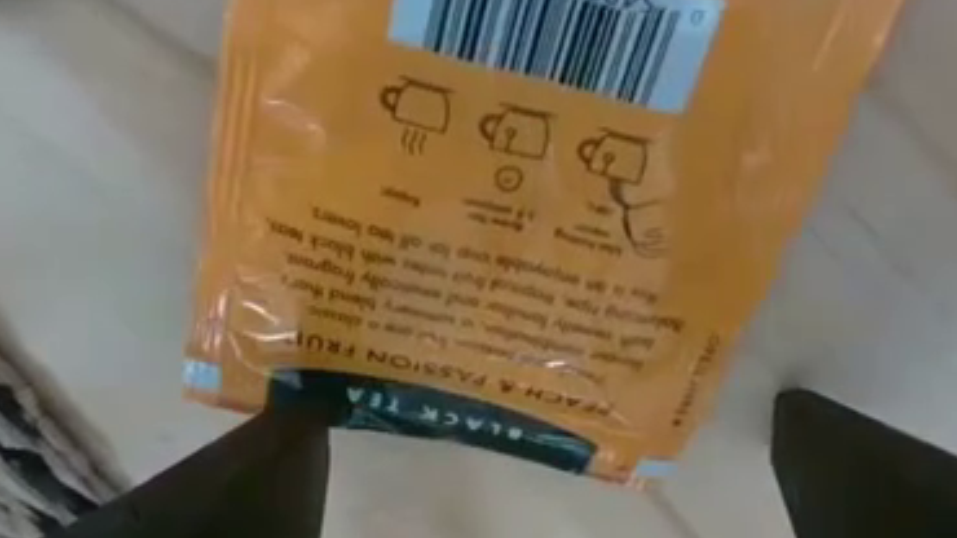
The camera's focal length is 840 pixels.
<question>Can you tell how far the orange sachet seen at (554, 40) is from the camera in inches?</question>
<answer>3.1 in</answer>
